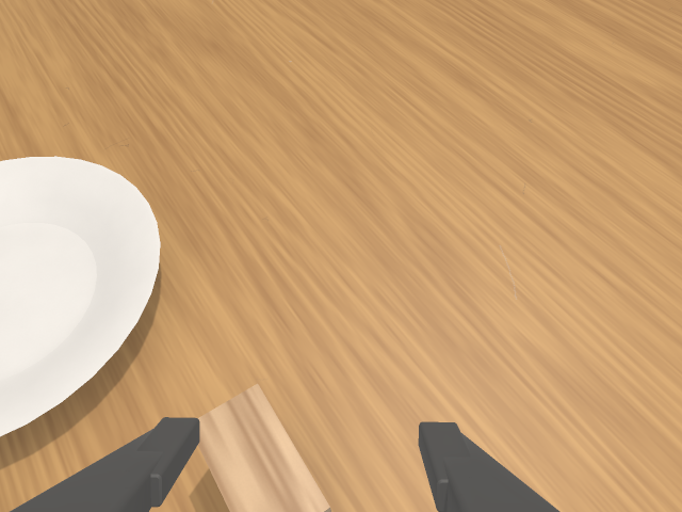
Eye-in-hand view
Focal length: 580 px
Determine the additional camera distance of the spot at (252, 149) over the block @ (256, 459). -> My estimate is 18.1 cm.
Let me know the depth of the spot at (145, 194). -> The spot at (145, 194) sits about 39.1 cm away.
camera distance: the spot at (26, 139) less than the spot at (304, 324)? -> No
